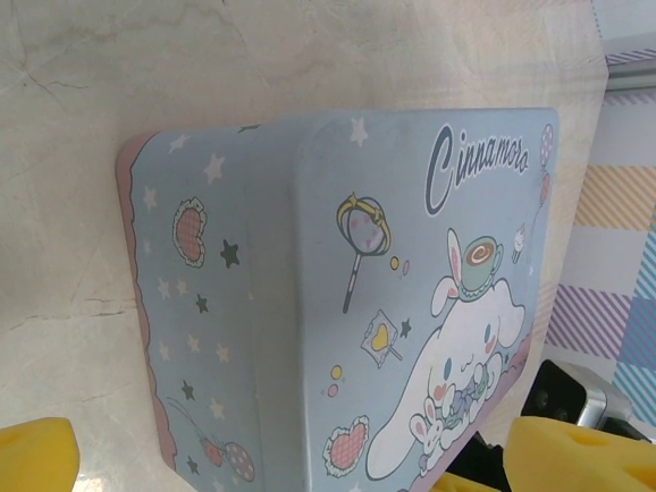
Input: In the left-right direction, how far is the tin near <385, 285> from the fingers? Roughly is fine. Use a full sentence.
Output: I need to move sideways to line up with the tin near <385, 285>, and the move is 0.02 m to the right.
Input: How much up-down offset separates the tin near <385, 285> from the TCP's approach line in the tool frame? Roughly is fine. Use a full sentence.
Output: Aligning the fingers with the tin near <385, 285>, as seen in the wrist camera, takes a vertical move of 0.02 m up.
Input: remaining TCP advance to the tin near <385, 285>? Roughly is fine. Use a full sentence.
Output: The approach depth from the fingertips to the tin near <385, 285> is about 0.03 m.
